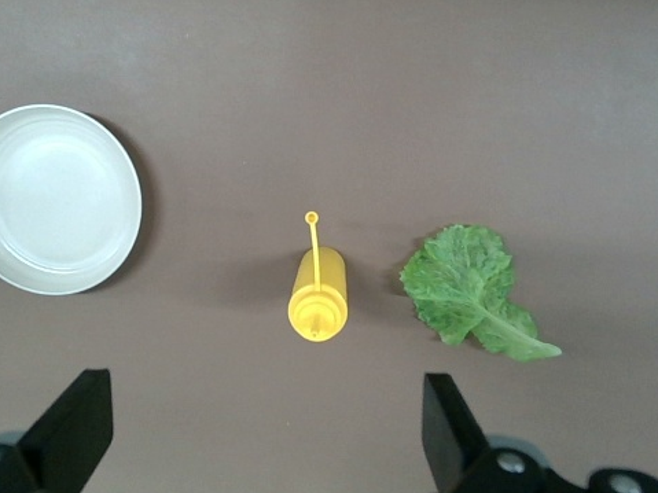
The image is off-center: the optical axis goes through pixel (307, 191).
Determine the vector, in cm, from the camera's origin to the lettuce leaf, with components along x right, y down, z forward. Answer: 15.3, 8.9, 53.8
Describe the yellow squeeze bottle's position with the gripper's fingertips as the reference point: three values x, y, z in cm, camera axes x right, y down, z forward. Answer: 1.9, 2.9, 24.8
